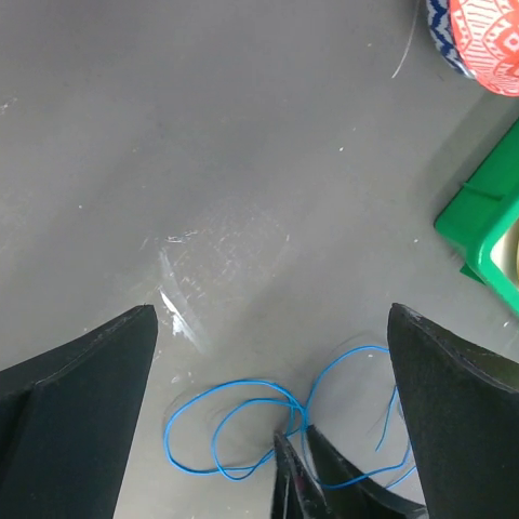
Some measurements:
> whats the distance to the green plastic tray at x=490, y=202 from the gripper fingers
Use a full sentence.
The distance from the fingertips to the green plastic tray at x=490, y=202 is 21.9cm.
